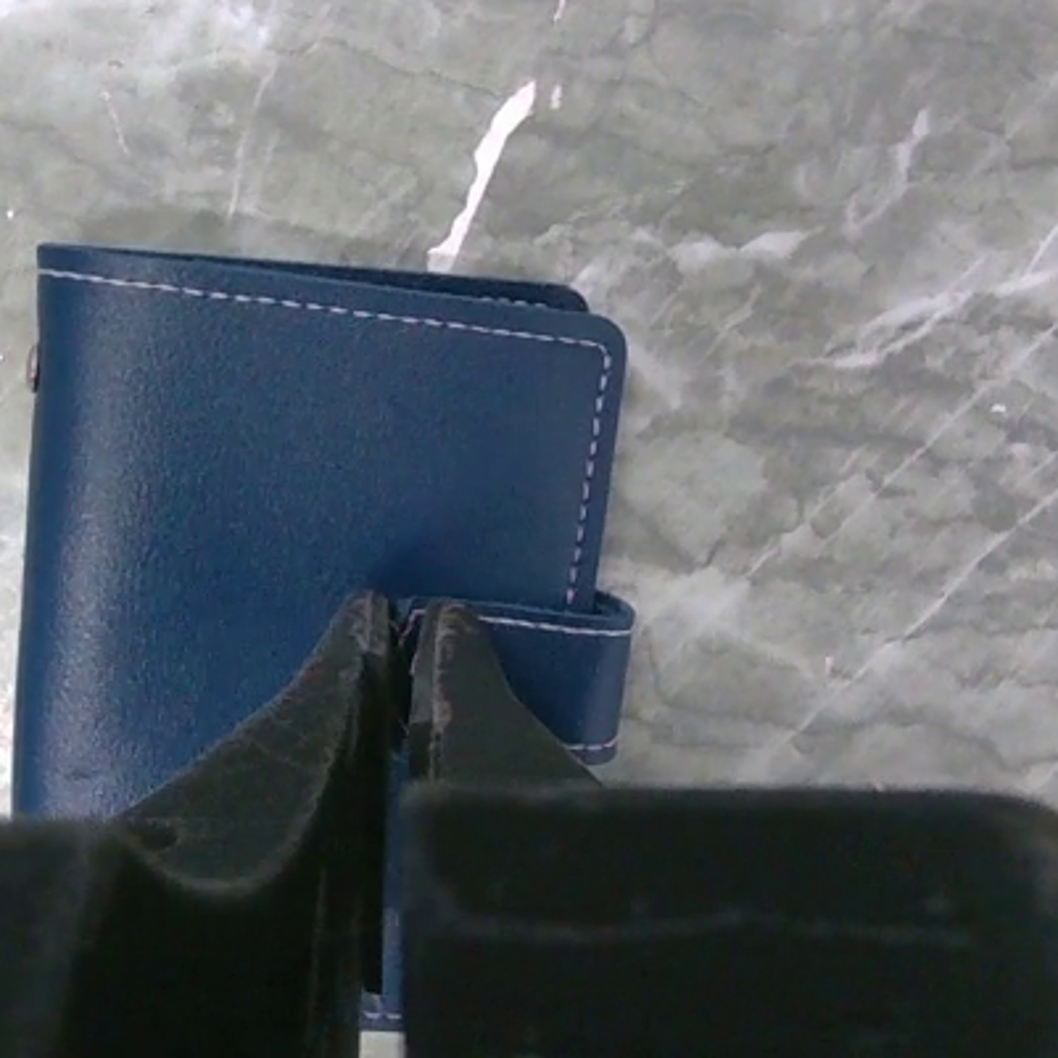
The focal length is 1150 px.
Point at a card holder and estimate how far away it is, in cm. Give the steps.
Location: (328, 428)
Opposite edges: (27, 529), (599, 557)
Span in pixels = √((599 - 27)² + (557 - 529)²) = 573 px
Actual span ≈ 7.9 cm
Depth = focal length × actual span / span in pixels = 1150 × 7.9 / 573 = 15.9 cm
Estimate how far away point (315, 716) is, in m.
0.10
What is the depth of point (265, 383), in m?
0.15
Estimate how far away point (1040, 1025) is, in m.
0.03
